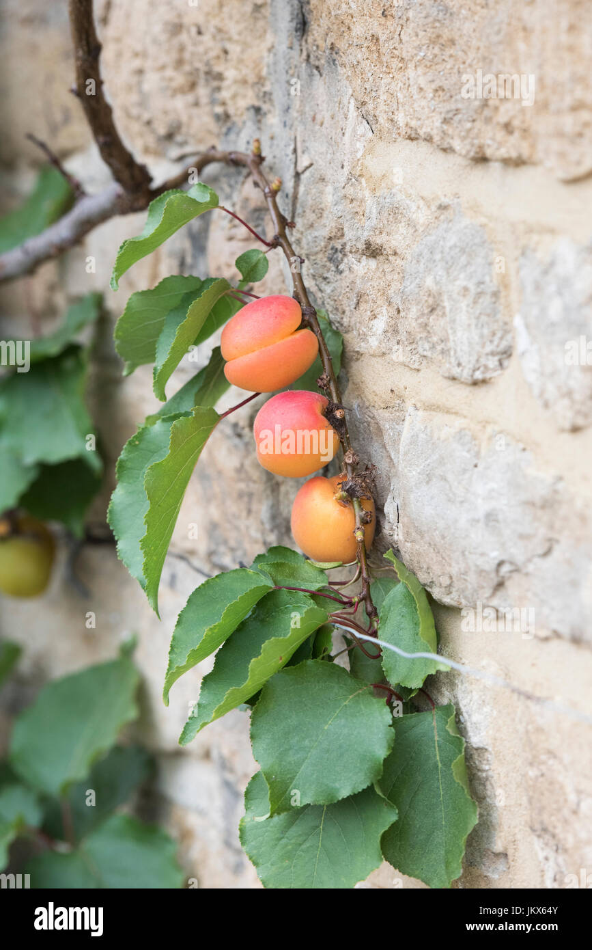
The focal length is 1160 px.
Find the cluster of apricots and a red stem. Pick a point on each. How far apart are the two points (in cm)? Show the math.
Cluster of apricots: pixel (293, 422), depth ≈ 50.4 cm
Red stem: pixel (311, 592), depth ≈ 51.5 cm
Difference in the image plane ≈ 7.5 cm
Depth difference = 51.5 - 50.4 = 1.1 cm
Total distance = √(difference in the image plane² + depth difference²) = √(7.5² + 1.1²) = 7.6 cm
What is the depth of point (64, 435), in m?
0.76
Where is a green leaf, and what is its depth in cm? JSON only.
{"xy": [172, 490], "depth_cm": 51.3}
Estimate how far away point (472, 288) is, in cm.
45.9
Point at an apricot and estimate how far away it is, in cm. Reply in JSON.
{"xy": [268, 345], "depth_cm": 50.6}
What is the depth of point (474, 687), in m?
0.49
